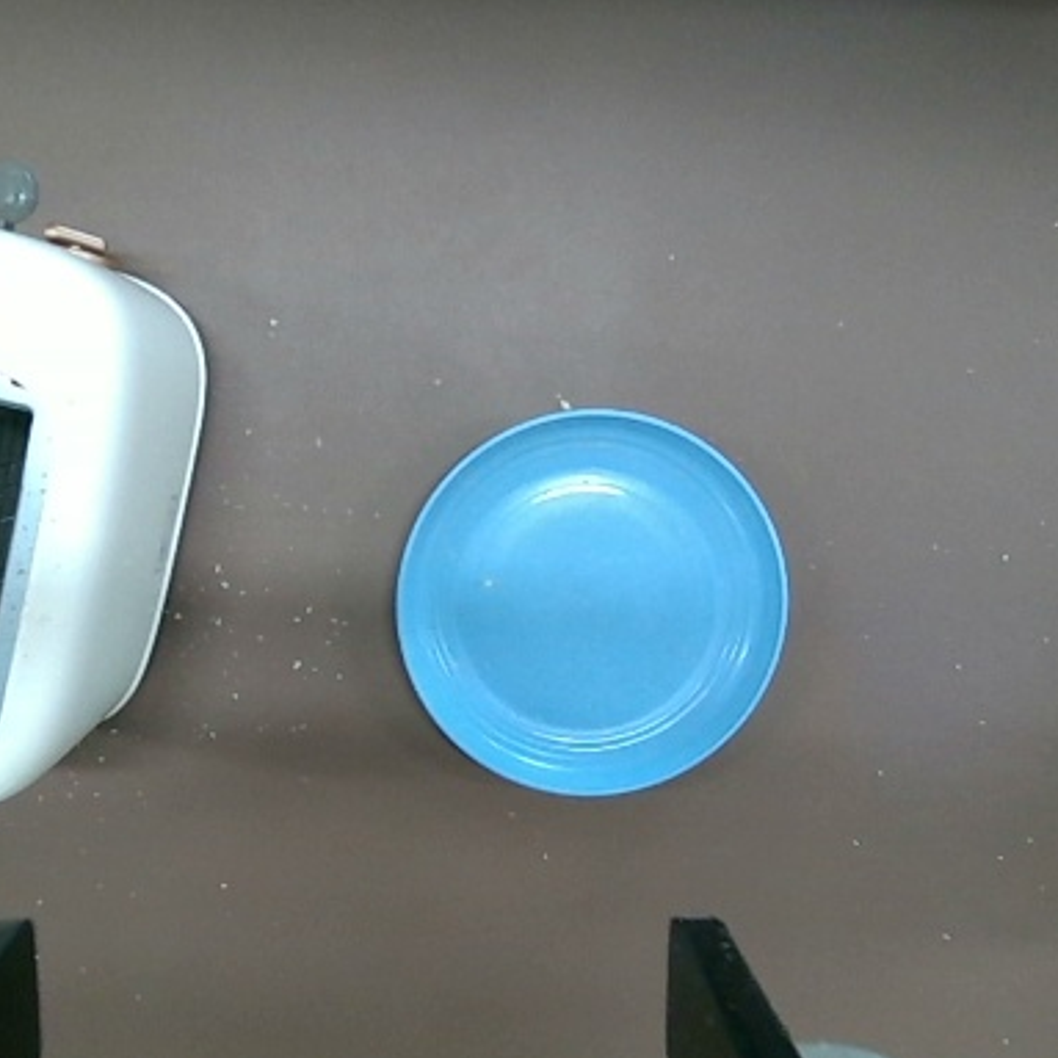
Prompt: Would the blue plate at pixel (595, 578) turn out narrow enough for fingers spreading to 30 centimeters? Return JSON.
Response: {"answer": true}

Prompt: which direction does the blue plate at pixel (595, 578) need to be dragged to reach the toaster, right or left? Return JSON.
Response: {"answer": "left"}

